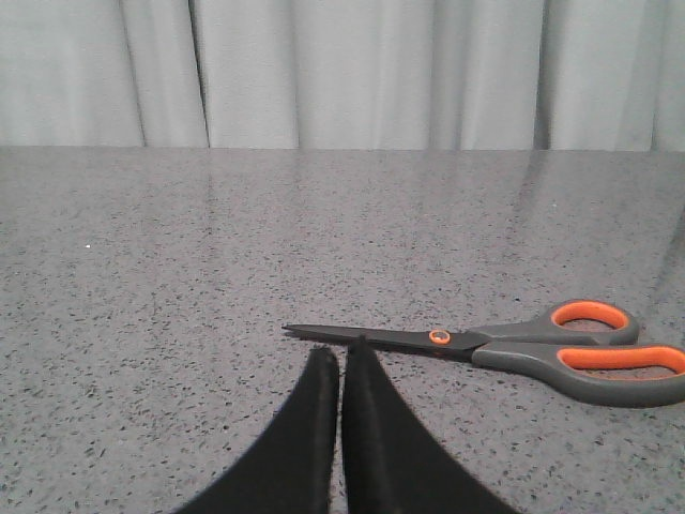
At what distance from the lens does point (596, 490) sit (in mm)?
195

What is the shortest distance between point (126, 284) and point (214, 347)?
0.092 metres

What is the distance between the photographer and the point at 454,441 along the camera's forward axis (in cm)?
21.6

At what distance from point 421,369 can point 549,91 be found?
500 millimetres

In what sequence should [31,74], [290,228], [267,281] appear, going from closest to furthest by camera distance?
[267,281], [290,228], [31,74]

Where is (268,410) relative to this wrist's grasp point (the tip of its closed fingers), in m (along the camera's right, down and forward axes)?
(-0.032, 0.042, 0.112)

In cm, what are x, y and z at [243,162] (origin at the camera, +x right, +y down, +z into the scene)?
(-10.7, -7.9, 56.6)

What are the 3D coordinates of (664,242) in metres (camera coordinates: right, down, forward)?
(0.244, 0.005, 0.405)

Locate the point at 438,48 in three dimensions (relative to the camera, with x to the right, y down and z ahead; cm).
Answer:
(10.9, -21.5, 61.0)

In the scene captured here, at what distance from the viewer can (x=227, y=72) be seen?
57.9 centimetres

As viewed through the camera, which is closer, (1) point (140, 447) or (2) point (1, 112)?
(1) point (140, 447)

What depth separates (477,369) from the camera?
0.848ft

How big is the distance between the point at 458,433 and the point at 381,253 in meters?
0.170

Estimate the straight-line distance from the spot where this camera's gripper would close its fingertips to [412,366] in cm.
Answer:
15.0

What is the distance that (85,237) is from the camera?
0.386m

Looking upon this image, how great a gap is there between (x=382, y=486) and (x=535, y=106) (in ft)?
2.128

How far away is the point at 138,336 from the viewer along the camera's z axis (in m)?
0.275

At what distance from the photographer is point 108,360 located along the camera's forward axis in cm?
25.7

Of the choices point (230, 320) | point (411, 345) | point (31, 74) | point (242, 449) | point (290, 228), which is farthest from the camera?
point (31, 74)

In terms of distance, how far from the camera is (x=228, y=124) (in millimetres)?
605

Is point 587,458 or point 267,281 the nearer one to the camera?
point 587,458

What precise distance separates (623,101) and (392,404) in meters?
0.657

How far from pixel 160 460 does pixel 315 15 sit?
19.75 inches

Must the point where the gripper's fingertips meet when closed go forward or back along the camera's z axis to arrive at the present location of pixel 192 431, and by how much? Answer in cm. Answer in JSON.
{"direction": "forward", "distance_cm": 10.0}

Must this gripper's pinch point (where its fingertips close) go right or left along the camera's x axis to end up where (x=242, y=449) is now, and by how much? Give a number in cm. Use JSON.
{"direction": "left", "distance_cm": 3.9}

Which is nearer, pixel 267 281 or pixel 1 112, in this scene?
pixel 267 281

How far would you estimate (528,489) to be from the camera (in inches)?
7.69
